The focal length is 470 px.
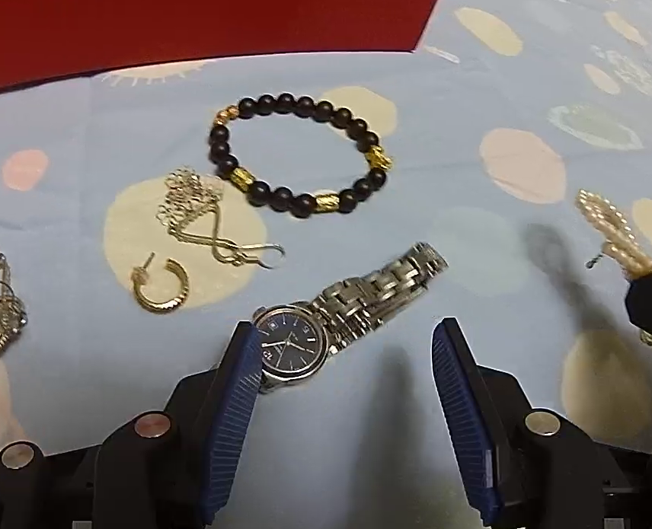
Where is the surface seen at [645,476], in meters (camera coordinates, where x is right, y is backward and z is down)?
(0.057, -0.066, 0.041)

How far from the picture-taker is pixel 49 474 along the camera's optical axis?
70 millimetres

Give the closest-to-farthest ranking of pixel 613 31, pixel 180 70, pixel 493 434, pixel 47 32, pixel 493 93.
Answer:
pixel 493 434
pixel 47 32
pixel 180 70
pixel 493 93
pixel 613 31

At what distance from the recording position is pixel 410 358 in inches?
5.70

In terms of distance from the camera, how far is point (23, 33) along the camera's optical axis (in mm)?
140

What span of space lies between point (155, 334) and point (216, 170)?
6.4 cm

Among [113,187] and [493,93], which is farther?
[493,93]

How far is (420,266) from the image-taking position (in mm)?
157

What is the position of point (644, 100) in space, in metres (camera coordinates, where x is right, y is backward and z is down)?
(0.225, -0.265, -0.111)

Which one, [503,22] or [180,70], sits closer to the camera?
[180,70]

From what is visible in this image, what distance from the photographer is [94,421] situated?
0.116m

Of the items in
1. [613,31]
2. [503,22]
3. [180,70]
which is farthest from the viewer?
[613,31]

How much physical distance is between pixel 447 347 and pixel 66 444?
106 millimetres

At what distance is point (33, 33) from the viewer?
14.3 cm

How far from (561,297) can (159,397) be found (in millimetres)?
146

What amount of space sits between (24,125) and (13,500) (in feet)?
0.498

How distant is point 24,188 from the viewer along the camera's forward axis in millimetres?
144

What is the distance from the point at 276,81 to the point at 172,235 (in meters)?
0.086

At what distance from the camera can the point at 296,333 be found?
0.139 meters

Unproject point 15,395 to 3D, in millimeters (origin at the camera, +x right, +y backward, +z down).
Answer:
(-91, -113, 40)

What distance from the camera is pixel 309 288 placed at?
15.0 cm

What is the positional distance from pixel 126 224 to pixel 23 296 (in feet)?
0.140

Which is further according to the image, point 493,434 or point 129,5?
point 129,5
